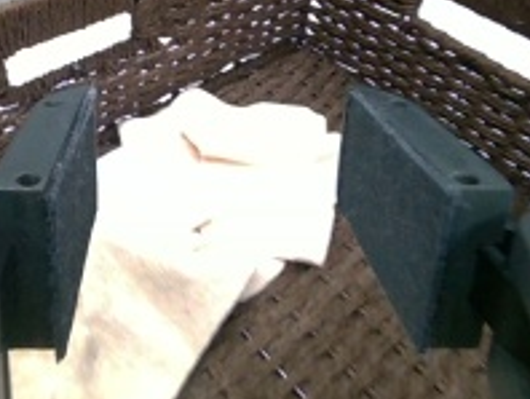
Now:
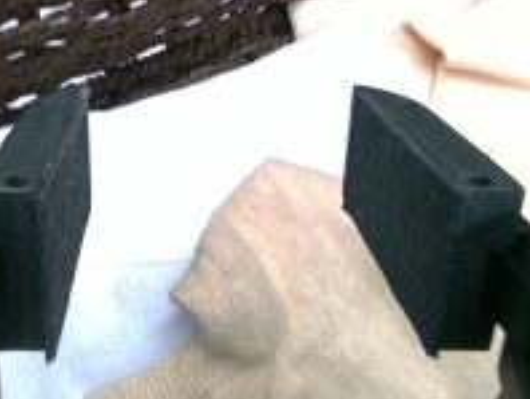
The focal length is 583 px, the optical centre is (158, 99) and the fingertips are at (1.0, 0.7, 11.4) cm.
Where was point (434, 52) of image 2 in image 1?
[200, 148]
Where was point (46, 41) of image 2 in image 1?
out of view
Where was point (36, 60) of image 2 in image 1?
out of view
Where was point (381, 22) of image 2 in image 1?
[173, 132]
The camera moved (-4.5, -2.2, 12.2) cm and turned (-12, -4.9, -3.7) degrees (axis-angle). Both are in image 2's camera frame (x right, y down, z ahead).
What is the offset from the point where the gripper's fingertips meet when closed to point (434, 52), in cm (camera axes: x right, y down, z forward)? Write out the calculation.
Match in image 1: (200, 148)
Lens distortion: small
With the camera's turn undone = (200, 148) rotated by (12, 4.9, 3.7) degrees = (252, 30)
Shift in x = 252 - 434 = -182 px
Pixels from centre = 252 - 158 = 94 px
Depth = (focal length · move right - pixels from centre · move ahead) / shift = (583 · (-4.5) - 94 · 12.2) / (-182) = (-2623.5 - 1146.8) / (-182) = -3770.3 / (-182) = 20.7 cm
Right of the camera = (x - centre x) · depth / focal length = (434 - 158) · 20.7 / 583 = 9.8 cm
Down from the camera = (y - centre y) · depth / focal length = (52 - 99) · 20.7 / 583 = -1.7 cm
From the fingertips = (right, down, depth) - fingertips = (9.8, -1.7, 20.7) - (1.0, 0.7, 11.4) = (8.8, -2.4, 9.3) cm
If I closed now, would that point be between the fingertips? no
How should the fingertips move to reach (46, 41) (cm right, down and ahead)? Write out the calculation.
Match in image 1: out of view, so can't triangulate
Depth ≈ 18.3 cm
Right of the camera = (x - centre x) · depth / focal length = (46 - 158) · 18.3 / 583 = -3.5 cm
Down from the camera = (y - centre y) · depth / focal length = (41 - 99) · 18.3 / 583 = -1.8 cm
From the fingertips = (right, down, depth) - fingertips = (-3.5, -1.8, 18.3) - (1.0, 0.7, 11.4) = (-4.5, -2.5, 6.9) cm
If I closed now, would that point be between the fingertips? no
